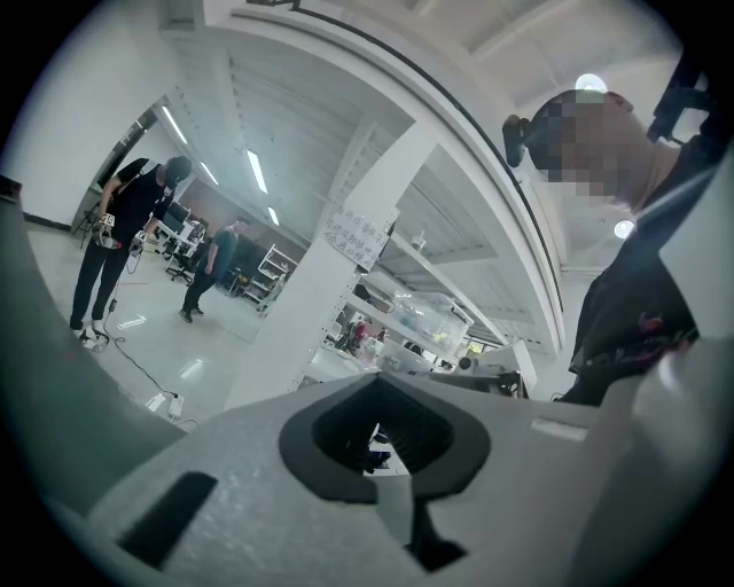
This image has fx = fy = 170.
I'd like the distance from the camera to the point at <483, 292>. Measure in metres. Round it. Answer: 2.88 m
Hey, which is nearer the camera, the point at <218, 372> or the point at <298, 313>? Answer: the point at <298, 313>
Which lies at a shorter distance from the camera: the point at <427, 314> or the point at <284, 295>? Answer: the point at <284, 295>
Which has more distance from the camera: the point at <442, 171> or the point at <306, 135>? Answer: the point at <306, 135>
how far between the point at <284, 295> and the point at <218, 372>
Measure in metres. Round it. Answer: 1.80 m
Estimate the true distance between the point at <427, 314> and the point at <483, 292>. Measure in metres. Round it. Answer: 2.42 m
